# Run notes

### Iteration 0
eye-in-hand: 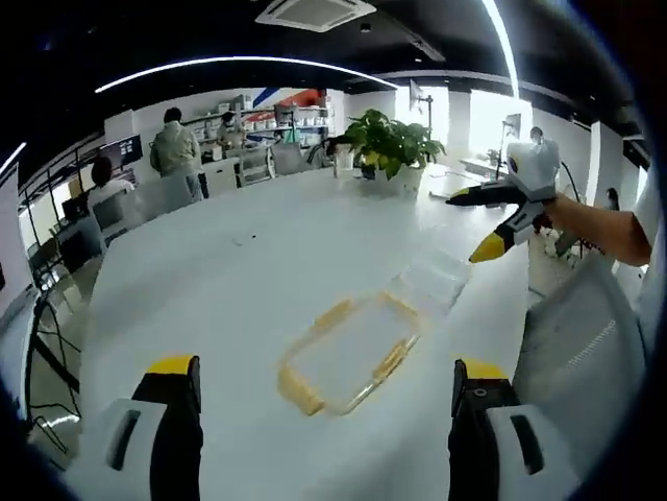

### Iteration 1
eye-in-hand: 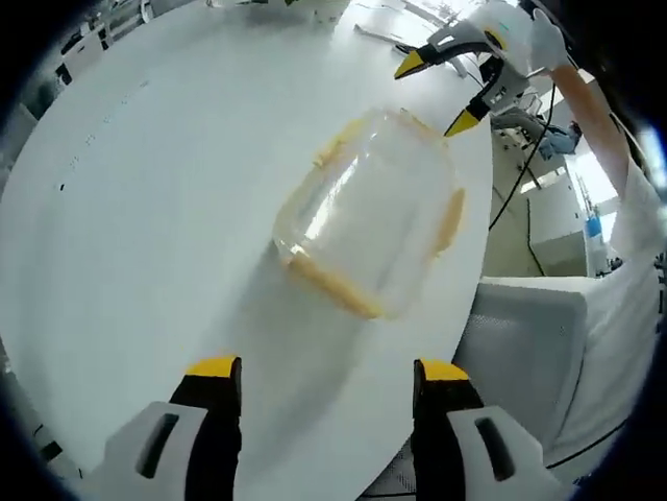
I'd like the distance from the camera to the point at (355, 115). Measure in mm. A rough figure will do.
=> 245
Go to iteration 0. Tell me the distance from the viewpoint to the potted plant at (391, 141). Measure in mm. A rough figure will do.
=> 695
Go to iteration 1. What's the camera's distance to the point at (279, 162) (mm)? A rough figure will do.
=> 207
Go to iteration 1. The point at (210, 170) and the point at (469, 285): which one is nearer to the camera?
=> point at (210, 170)
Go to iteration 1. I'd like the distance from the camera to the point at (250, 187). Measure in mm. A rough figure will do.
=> 195
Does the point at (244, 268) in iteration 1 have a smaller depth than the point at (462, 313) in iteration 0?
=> yes
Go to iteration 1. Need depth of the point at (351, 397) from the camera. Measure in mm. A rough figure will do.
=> 188
